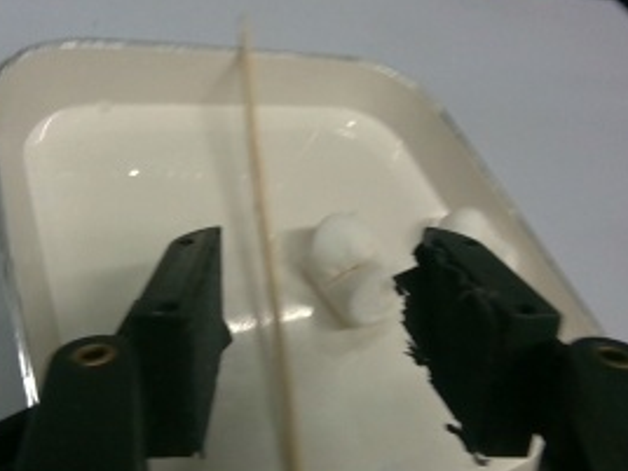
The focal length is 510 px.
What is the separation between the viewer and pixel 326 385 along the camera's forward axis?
12.7 cm

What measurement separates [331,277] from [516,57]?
9.05 inches

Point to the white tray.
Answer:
(5, 263)

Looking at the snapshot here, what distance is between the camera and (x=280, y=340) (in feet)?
0.411

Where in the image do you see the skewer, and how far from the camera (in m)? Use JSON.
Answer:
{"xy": [265, 254], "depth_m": 0.142}

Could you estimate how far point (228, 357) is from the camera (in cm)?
12.0

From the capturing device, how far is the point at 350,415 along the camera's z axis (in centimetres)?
12.4

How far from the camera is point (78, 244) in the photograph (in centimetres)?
12.0

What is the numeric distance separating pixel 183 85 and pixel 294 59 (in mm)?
40

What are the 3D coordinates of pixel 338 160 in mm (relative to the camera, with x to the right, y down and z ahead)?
(8, -26, 181)

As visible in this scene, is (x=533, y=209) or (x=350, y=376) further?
(x=533, y=209)

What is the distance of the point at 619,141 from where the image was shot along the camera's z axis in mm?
293

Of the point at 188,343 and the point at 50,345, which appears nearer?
the point at 188,343

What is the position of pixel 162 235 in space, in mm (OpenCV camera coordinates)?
(-40, 0, 132)

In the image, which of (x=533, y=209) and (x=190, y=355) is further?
(x=533, y=209)

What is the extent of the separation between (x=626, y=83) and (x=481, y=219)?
0.253 metres

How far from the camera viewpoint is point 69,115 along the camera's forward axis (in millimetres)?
141

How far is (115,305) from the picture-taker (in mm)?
115

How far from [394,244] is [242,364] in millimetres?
69
